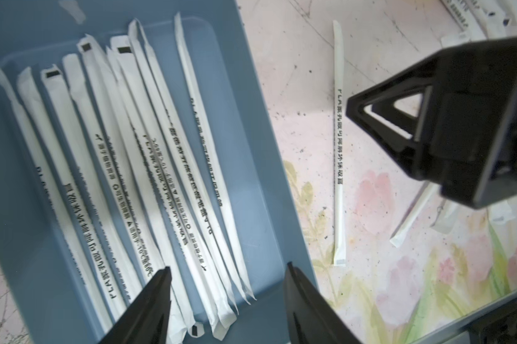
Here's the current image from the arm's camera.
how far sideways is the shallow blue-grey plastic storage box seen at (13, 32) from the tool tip 0.139 m left to line up with the shallow blue-grey plastic storage box seen at (13, 32).
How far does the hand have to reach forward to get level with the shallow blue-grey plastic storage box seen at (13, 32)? 0.093 m ahead.
